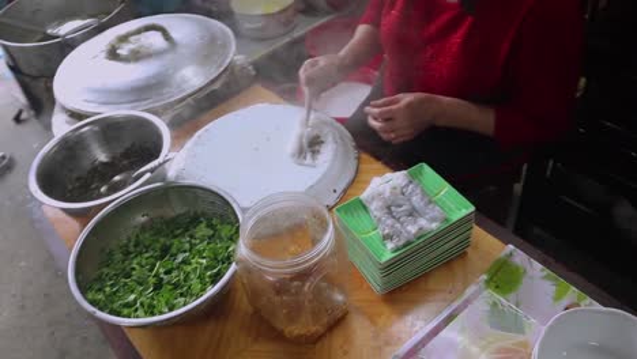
### Please report the distance between the lens and the green plastic tray at (430, 188). Reply in plain English.
Around 104.4 centimetres.

### Please report the distance between the lens and the metal bowl of chopped greens at (157, 254). Reply in plain English.
Around 104.8 centimetres.

### Please report the distance between the lens and the metal bowl at (135, 216). Reply in plain English.
Around 108.1 centimetres.

### Please report the distance between the lens and the metal pot lid at (144, 64). Reply in plain English.
Around 138.1 centimetres.

### Please report the distance between the lens and the plastic jar at (293, 265). Reply in plain English.
Around 91.4 centimetres.

### Please report the distance between the lens and the spot at pixel (606, 210). Reply in plain English.
Around 142.3 centimetres.

